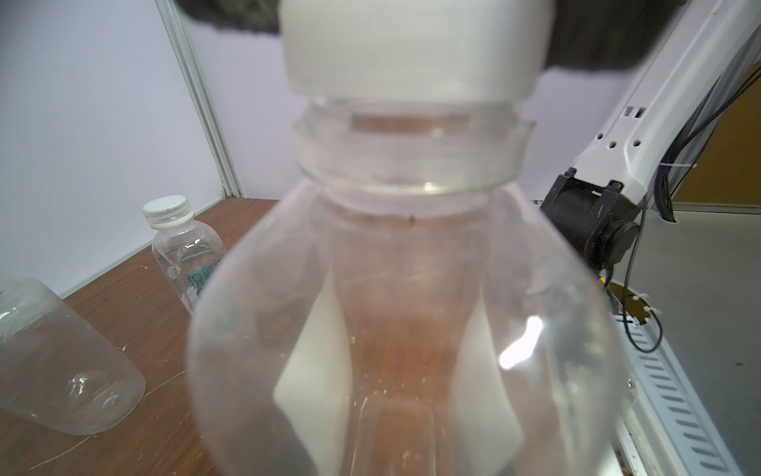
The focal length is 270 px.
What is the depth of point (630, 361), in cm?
29.2
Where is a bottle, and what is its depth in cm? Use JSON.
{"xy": [188, 248], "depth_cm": 27.8}
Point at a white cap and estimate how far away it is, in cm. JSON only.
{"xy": [167, 212], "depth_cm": 25.7}
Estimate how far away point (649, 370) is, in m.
0.283
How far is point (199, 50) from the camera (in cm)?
54.8
